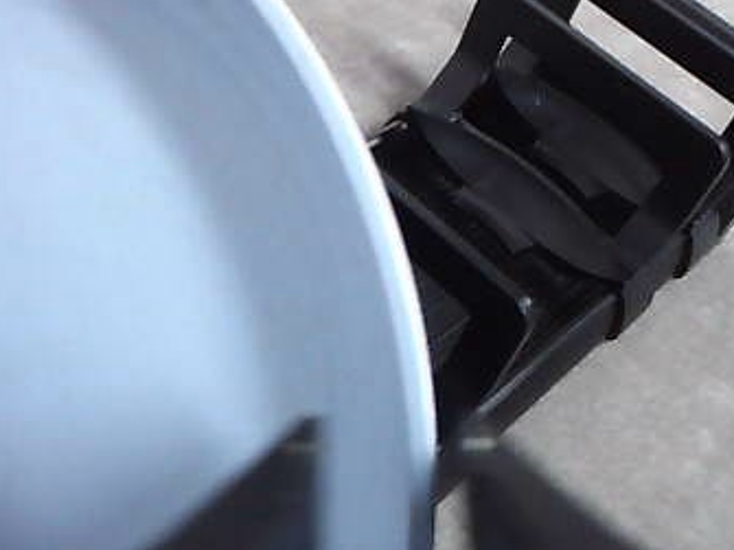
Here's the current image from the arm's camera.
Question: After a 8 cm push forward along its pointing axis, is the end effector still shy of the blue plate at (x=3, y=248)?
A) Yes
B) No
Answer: B)

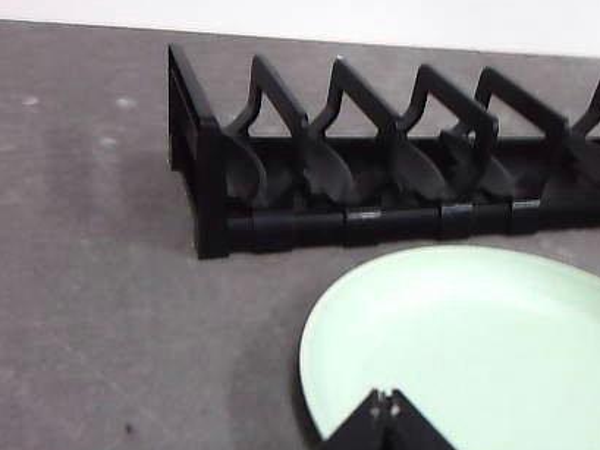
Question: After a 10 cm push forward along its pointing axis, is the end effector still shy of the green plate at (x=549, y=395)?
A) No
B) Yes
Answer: B)

